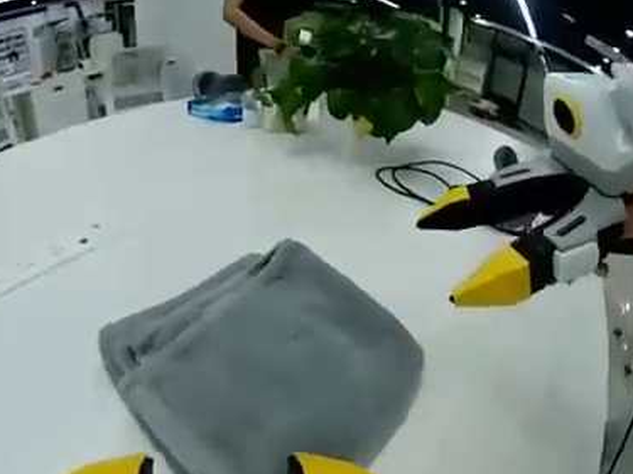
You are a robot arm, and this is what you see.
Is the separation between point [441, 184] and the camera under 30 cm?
nope
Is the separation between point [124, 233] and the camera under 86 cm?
yep
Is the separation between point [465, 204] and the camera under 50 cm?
yep
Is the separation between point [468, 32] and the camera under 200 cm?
nope
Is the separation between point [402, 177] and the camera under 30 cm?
nope
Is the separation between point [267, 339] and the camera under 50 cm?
yep
